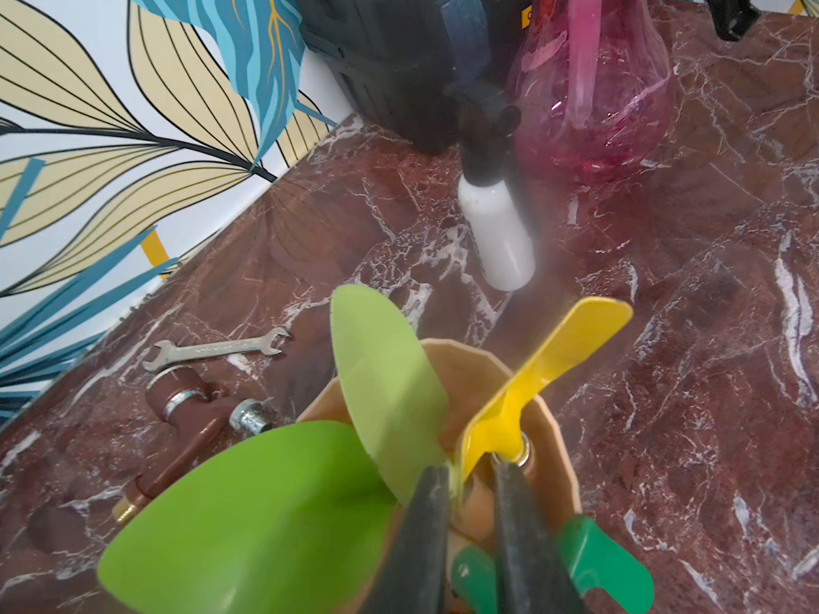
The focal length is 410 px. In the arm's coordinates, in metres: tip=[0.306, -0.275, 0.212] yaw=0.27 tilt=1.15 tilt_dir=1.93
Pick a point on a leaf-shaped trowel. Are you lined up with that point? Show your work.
Leaf-shaped trowel: pixel (391, 386)
Where the gripper would land if lowered vertically: (534, 550)
Error right in the picture ≈ -0.043 m
Error up in the picture ≈ 0.044 m
Picture right, in the arm's axes = (cos(yaw), sin(yaw)) = (cos(0.27), sin(0.27)) = (0.964, 0.267)
Picture up, in the arm's axes = (-sin(yaw), cos(yaw)) = (-0.267, 0.964)
Move = error right × picture right + error up × picture up = -0.043 × (0.964, 0.267) + 0.044 × (-0.267, 0.964) = (-0.053, 0.031) m
New position = tip + move = (0.306, -0.275) + (-0.053, 0.031) = (0.253, -0.244) m
Length of the move = √((-0.053)² + 0.031²) = 0.061 m
Lined up (within 0.02 m)? 0.061 ≥ 0.02, so no
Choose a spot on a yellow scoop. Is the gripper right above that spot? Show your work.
Yellow scoop: pixel (597, 316)
Where the gripper would land if lowered vertically: (534, 550)
Error right in the picture ≈ 0.037 m
Error up in the picture ≈ 0.039 m
Picture right, in the arm's axes = (cos(yaw), sin(yaw)) = (cos(0.27), sin(0.27)) = (0.964, 0.267)
Picture up, in the arm's axes = (-sin(yaw), cos(yaw)) = (-0.267, 0.964)
Move = error right × picture right + error up × picture up = 0.037 × (0.964, 0.267) + 0.039 × (-0.267, 0.964) = (0.025, 0.047) m
New position = tip + move = (0.306, -0.275) + (0.025, 0.047) = (0.331, -0.228) m
Length of the move = √(0.025² + 0.047²) = 0.053 m
Lined up (within 0.02 m)? 0.053 ≥ 0.02, so no
